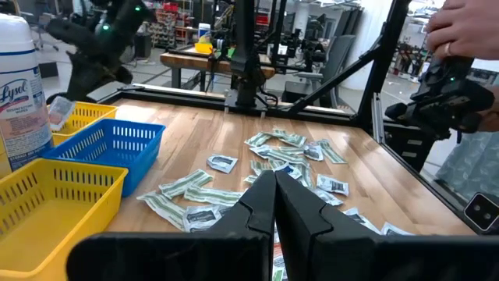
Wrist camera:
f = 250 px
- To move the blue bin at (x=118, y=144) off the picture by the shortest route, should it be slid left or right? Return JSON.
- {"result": "left"}
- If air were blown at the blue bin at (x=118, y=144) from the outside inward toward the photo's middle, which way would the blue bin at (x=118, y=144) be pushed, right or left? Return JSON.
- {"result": "right"}
